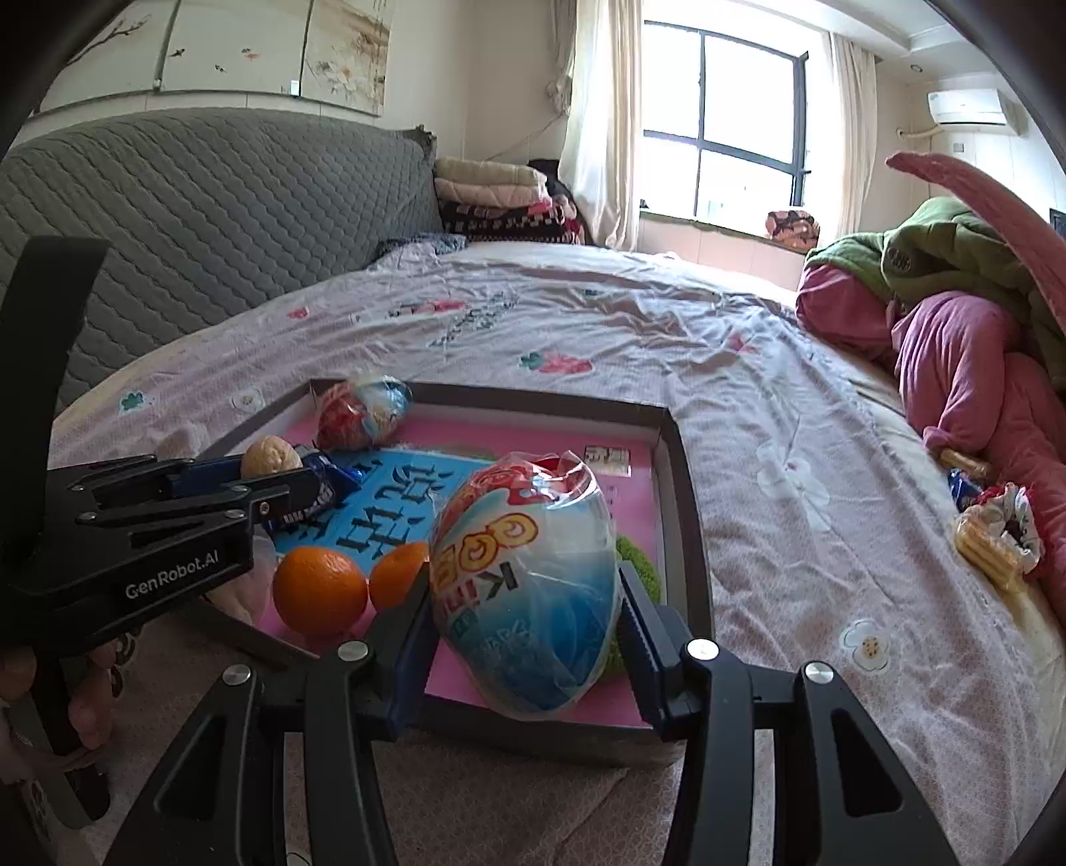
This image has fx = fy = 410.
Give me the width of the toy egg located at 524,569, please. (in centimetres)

4.1 cm

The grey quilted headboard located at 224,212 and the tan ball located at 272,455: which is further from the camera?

the grey quilted headboard

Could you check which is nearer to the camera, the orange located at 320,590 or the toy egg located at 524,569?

the toy egg

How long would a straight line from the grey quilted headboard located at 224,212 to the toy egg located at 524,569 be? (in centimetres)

102.9 cm

